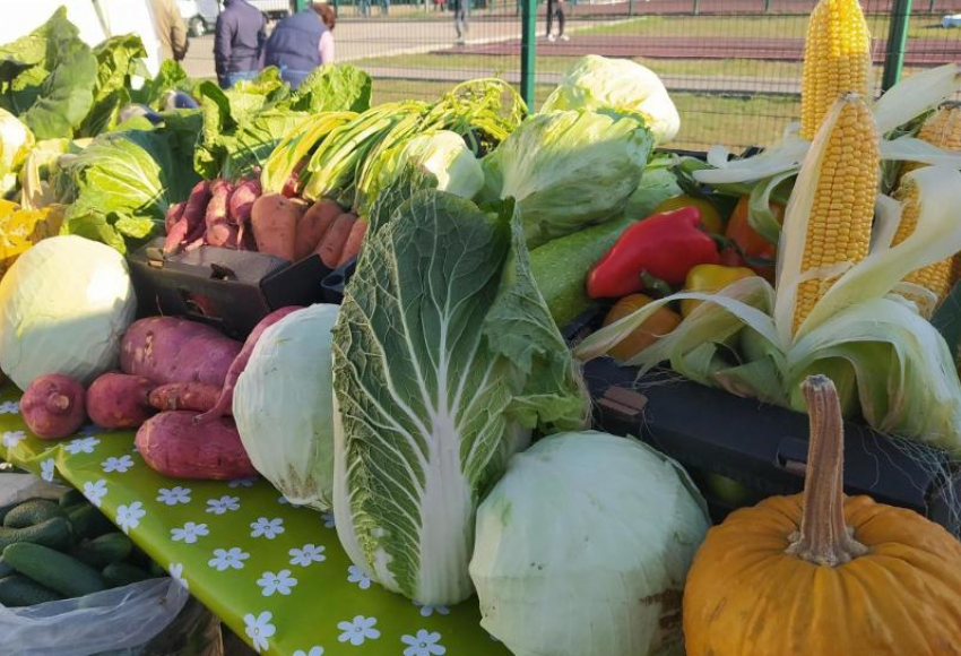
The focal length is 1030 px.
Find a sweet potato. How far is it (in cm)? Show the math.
Location: (176, 351)
Opposite edges: (120, 345), (235, 356)
Size in pixels = √((235 − 120)² + (356 − 345)²) = 116 px
Actual size ≈ 13.9 cm
Depth = focal length × actual size ÷ size in pixels = 1030 × 13.9 ÷ 116 = 123.4 cm
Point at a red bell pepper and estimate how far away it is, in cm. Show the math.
Location: (654, 253)
Opposite edges: (587, 285), (702, 231)
Size in pixels = √((702 − 587)² + (285 − 231)²) = 127 px
Actual size ≈ 13.6 cm
Depth = focal length × actual size ÷ size in pixels = 1030 × 13.6 ÷ 127 = 110.3 cm
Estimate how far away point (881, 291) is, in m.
0.898
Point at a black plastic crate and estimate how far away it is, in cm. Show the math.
Location: (758, 442)
Opposite edges: (591, 395), (954, 497)
Size in pixels = √((954 − 591)² + (497 − 395)²) = 377 px
Actual size ≈ 31.7 cm
Depth = focal length × actual size ÷ size in pixels = 1030 × 31.7 ÷ 377 = 86.6 cm
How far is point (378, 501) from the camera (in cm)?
86.0
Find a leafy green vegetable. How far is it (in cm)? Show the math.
Location: (439, 387)
Opposite edges: (405, 594), (466, 200)
Size in pixels = √((466 − 405)² + (594 − 200)²) = 399 px
Actual size ≈ 33.2 cm
Depth = focal length × actual size ÷ size in pixels = 1030 × 33.2 ÷ 399 = 85.7 cm
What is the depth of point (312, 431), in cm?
96.0
